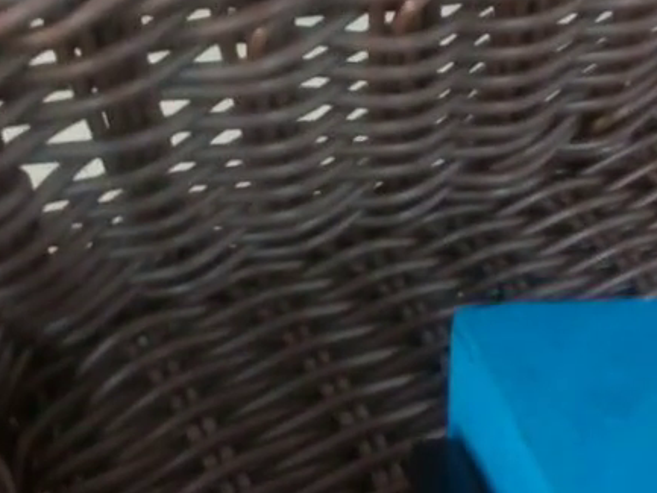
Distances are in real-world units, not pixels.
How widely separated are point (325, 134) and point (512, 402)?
7.3 centimetres

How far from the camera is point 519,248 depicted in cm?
17.8

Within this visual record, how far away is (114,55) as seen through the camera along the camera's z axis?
0.12 m

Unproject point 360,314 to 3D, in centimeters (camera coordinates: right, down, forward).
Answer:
(0.6, 1.2, 16.6)

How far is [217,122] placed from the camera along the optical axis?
144 mm

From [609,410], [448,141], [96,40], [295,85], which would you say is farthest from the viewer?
[448,141]

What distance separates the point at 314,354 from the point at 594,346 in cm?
6.8

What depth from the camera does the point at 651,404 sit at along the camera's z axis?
9.2 cm

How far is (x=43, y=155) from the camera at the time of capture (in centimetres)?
13.2

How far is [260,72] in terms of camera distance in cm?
13.9

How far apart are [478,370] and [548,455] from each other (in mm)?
18

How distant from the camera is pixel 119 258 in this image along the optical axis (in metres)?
0.15

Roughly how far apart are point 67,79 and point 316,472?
0.07 meters

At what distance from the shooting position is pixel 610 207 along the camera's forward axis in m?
0.18

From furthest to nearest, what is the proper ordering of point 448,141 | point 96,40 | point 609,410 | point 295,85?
point 448,141 > point 295,85 > point 96,40 > point 609,410

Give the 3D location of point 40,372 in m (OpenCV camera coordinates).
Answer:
(-0.047, 0.021, 0.152)

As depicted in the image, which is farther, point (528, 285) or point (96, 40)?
point (528, 285)

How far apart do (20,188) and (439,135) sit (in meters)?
0.07

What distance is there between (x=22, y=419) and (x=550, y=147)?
0.11 meters

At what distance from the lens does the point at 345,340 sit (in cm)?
16.4

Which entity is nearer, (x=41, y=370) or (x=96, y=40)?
(x=96, y=40)

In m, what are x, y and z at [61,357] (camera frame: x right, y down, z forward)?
(-0.044, 0.018, 0.153)

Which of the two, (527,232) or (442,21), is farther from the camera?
(527,232)
